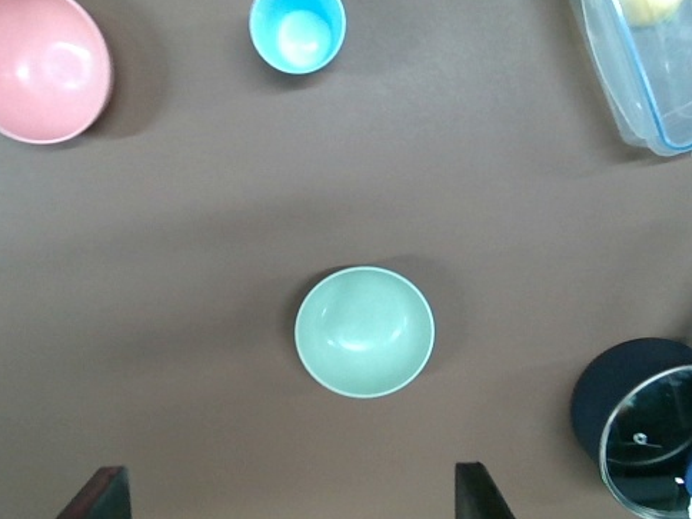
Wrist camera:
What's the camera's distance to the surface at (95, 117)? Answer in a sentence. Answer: The distance between the lens and the surface at (95, 117) is 50.9 cm.
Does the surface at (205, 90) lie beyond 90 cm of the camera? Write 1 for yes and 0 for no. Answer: 0
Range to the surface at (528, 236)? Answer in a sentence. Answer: Measured from the camera, the surface at (528, 236) is 56.5 cm away.
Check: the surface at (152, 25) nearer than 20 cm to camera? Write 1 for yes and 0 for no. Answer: 0
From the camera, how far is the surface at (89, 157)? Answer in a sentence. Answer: In camera coordinates, the surface at (89, 157) has a depth of 54.7 cm.
